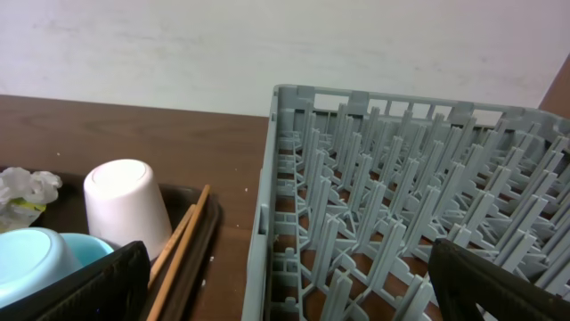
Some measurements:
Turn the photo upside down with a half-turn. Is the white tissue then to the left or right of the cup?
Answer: Right.
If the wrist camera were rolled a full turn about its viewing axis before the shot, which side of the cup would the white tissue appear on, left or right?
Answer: Left.
